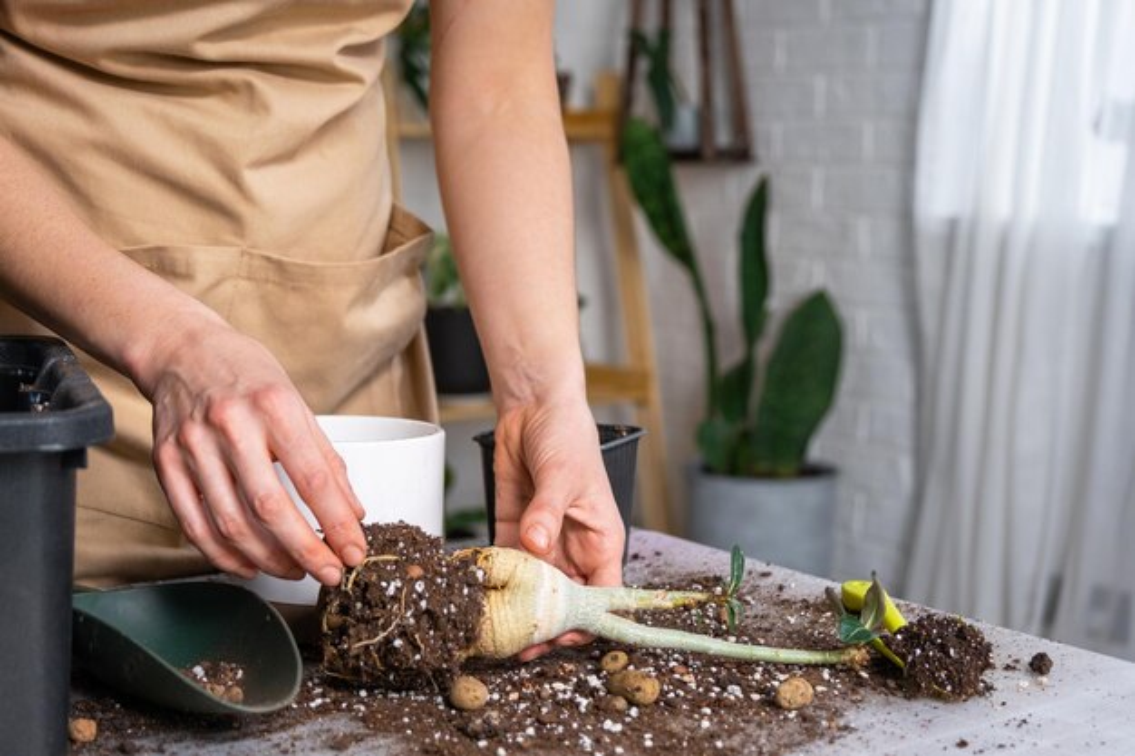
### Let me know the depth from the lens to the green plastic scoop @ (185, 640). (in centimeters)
137.9 centimeters

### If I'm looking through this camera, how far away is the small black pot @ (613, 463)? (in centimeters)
155.0 centimeters

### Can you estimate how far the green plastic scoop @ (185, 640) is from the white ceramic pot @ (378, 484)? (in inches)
5.8 inches

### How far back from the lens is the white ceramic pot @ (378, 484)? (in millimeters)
1416 millimeters

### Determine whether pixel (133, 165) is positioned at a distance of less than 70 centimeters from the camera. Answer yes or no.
no

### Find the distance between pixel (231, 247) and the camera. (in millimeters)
1588 millimeters

